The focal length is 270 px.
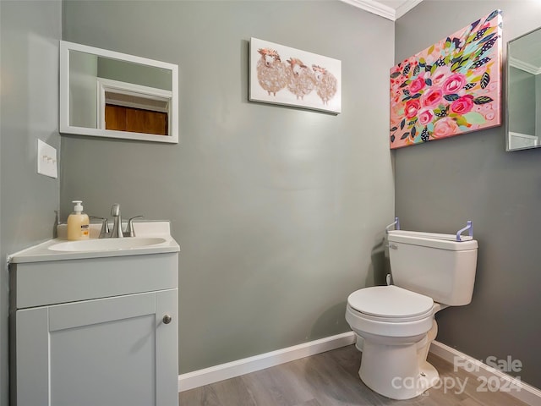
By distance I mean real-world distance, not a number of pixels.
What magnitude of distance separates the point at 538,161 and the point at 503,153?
153mm

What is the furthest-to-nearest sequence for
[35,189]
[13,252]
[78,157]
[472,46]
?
1. [472,46]
2. [78,157]
3. [35,189]
4. [13,252]

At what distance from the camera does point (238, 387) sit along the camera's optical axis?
143 cm

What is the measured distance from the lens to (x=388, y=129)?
6.49 feet

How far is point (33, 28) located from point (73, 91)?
0.99 feet

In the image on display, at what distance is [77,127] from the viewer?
1.20 metres

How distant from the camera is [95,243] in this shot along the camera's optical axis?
44.7 inches

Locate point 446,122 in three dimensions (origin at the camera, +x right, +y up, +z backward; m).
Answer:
(1.06, 0.49, -1.60)

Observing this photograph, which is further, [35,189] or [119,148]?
[119,148]

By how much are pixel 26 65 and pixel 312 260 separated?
162 centimetres

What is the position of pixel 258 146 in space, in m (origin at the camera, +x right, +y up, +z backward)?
(-0.07, 0.33, -1.57)

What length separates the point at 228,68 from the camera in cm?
149

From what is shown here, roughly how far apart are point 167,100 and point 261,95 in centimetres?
52

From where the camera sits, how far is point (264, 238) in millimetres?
1599

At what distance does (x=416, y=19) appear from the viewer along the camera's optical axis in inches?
72.1

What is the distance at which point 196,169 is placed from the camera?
56.3 inches

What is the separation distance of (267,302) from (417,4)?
2208mm

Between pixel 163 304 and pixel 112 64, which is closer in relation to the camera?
pixel 163 304

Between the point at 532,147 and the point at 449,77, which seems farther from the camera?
the point at 449,77

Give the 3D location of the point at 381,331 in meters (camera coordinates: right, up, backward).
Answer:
(0.52, -0.60, -1.24)

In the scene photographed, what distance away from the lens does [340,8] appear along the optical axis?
1.80 m

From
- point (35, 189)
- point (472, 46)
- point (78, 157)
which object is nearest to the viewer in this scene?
point (35, 189)

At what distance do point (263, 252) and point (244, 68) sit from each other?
1075 millimetres
